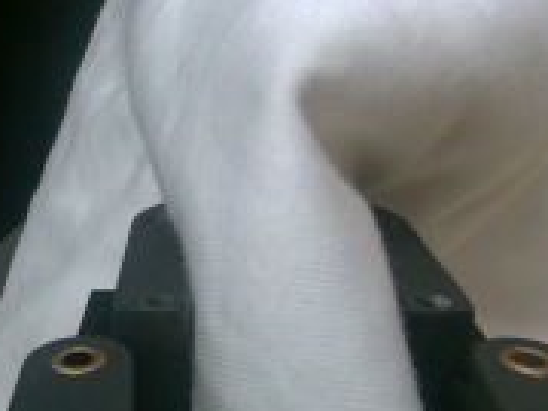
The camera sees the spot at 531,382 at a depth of 7.1 cm.
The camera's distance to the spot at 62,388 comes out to 6.6 cm.
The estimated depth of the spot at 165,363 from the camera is 7.8 cm.
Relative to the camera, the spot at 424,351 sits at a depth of 8.0 cm.
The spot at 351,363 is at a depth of 7.2 cm.
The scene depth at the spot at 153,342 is 7.7 cm.
